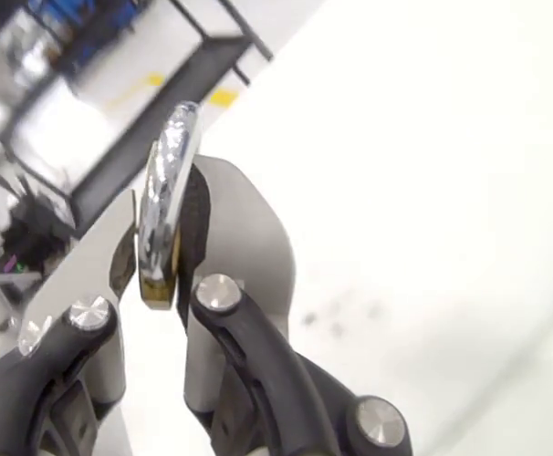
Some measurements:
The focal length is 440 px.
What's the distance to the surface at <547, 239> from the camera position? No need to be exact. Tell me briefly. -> Roughly 26 cm.
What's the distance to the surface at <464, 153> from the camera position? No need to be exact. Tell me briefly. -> Roughly 32 cm.
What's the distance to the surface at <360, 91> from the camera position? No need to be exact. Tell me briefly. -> Roughly 43 cm.
